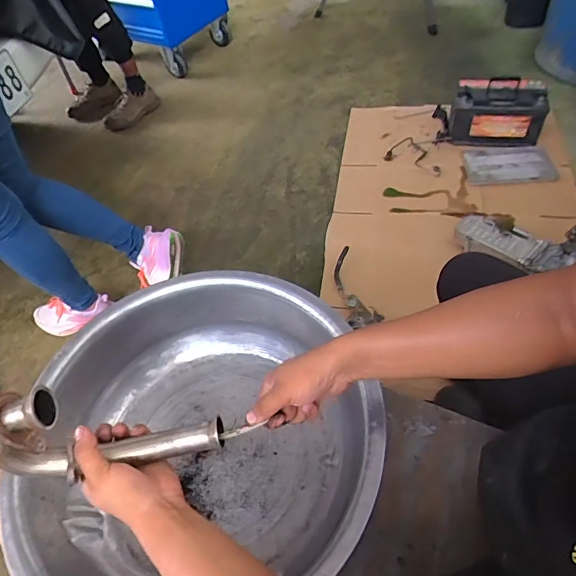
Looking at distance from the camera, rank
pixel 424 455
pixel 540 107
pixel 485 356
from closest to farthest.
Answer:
pixel 485 356
pixel 424 455
pixel 540 107

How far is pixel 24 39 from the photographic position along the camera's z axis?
1251mm

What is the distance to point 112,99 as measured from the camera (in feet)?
7.268

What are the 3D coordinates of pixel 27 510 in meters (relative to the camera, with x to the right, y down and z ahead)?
(-0.331, 0.283, 0.573)

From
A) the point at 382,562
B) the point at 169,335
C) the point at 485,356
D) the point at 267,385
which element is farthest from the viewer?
the point at 169,335

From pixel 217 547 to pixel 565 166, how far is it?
5.287ft

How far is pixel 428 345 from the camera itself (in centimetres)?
48.7

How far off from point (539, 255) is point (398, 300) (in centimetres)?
53.3

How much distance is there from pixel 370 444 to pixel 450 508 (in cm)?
18.7

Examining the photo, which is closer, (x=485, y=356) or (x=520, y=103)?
(x=485, y=356)

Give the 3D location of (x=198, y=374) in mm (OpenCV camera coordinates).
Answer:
(-162, 155, 812)

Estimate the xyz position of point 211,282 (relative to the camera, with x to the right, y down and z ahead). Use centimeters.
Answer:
(-12.9, -0.9, 75.9)

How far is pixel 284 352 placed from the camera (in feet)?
2.602

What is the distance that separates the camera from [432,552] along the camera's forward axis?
0.606 metres

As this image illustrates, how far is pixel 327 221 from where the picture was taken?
155.0 cm

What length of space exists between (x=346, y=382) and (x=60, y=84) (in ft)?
8.119

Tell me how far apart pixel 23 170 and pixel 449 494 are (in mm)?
1161

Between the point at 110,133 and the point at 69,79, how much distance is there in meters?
0.604

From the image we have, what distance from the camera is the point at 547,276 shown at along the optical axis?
43.8 centimetres

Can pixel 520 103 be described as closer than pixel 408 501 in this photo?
No

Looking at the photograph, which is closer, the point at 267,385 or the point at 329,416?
the point at 267,385

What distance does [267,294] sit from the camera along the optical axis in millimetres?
752

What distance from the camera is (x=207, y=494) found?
689 mm
